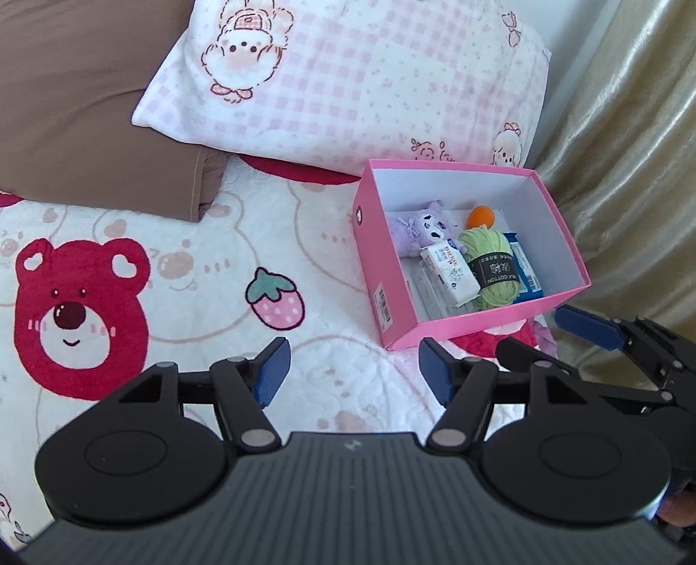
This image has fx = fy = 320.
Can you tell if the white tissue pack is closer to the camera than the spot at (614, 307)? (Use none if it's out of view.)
Yep
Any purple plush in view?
Yep
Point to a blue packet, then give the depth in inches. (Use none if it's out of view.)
(527, 272), 17.9 in
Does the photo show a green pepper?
Nope
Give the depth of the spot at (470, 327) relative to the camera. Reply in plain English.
Somewhere near 14.1 in.
